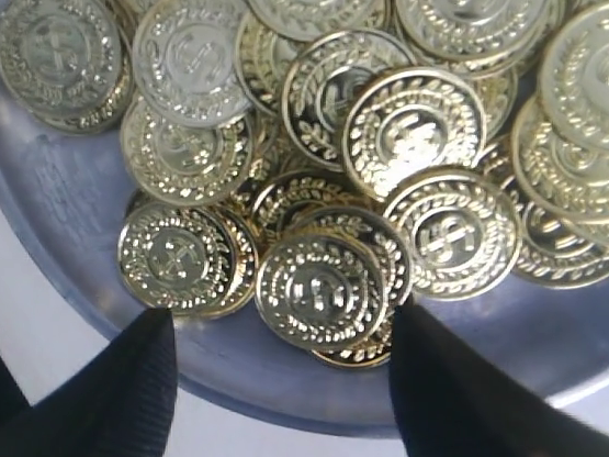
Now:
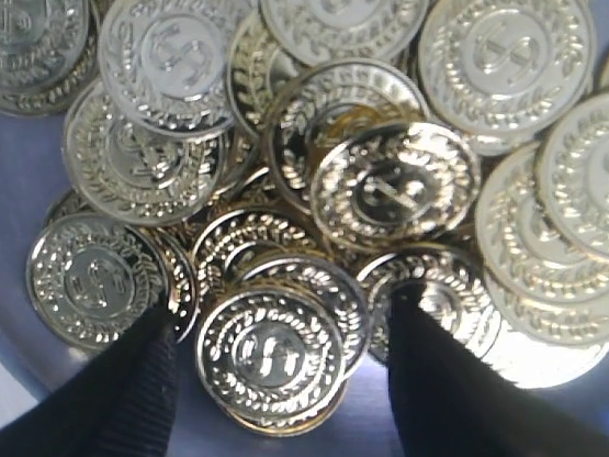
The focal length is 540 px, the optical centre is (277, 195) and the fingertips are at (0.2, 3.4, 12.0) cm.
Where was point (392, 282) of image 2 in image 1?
[416, 213]
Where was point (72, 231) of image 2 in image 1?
[147, 218]
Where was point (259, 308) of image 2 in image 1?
[297, 254]
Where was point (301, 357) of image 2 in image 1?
[346, 288]
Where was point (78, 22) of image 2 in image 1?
[112, 47]
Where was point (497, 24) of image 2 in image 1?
out of view
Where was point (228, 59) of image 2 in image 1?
[236, 54]
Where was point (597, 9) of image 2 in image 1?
out of view
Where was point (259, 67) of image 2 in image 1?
[263, 55]
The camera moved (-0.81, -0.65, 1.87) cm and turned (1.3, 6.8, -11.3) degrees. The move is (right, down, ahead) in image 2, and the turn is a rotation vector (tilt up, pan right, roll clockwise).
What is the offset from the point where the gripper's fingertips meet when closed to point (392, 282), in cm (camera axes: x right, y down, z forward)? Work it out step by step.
Same point in image 1: (416, 213)
Lens distortion: small
With the camera's turn undone = (416, 213) rotated by (-1.3, -6.8, 11.3) degrees = (343, 245)
Parallax in x = 343 - 392 = -49 px
Pixels from centre = 343 - 277 = 66 px
Depth = (focal length * move right - pixels from centre * move ahead) / parallax = (540 * (-0.81) - 66 * 1.87) / (-49) = (-437.4 - 123.42) / (-49) = -560.82 / (-49) = 11.4 cm
Right of the camera = (x - centre x) * depth / focal length = (392 - 277) * 11.4 / 540 = 2.4 cm
Down from the camera = (y - centre y) * depth / focal length = (282 - 195) * 11.4 / 540 = 1.8 cm
From the fingertips = (right, down, depth) - fingertips = (2.4, 1.8, 11.4) - (0.2, 3.4, 12.0) = (2.2, -1.6, -0.6) cm
Between the fingers? maybe
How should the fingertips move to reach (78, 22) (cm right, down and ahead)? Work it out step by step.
Same point in image 1: (112, 47)
Lens distortion: small
With the camera's turn undone = (112, 47) rotated by (-1.3, -6.8, 11.3) degrees = (74, 17)
Parallax in y = 17 - 22 = -5 px, too small to triangulate
Depth ≈ 11.0 cm
Right of the camera = (x - centre x) * depth / focal length = (78 - 277) * 11.0 / 540 = -4.1 cm
Down from the camera = (y - centre y) * depth / focal length = (22 - 195) * 11.0 / 540 = -3.5 cm
From the fingertips = (right, down, depth) - fingertips = (-4.1, -3.5, 11.0) - (0.2, 3.4, 12.0) = (-4.3, -6.9, -1.0) cm
Between the fingers? no
